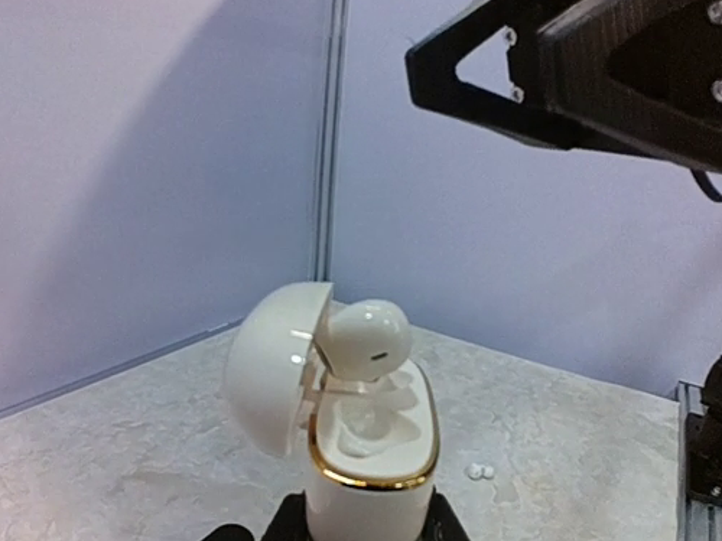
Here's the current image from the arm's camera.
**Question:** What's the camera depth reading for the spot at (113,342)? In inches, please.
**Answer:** 25.7 in

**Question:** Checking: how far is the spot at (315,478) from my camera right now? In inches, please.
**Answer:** 2.9 in

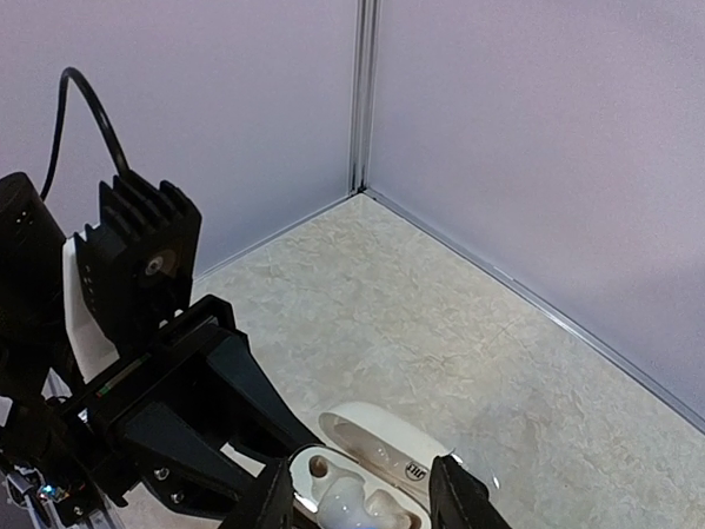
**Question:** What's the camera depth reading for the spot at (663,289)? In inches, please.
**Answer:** 19.2 in

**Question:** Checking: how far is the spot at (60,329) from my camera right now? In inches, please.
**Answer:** 6.7 in

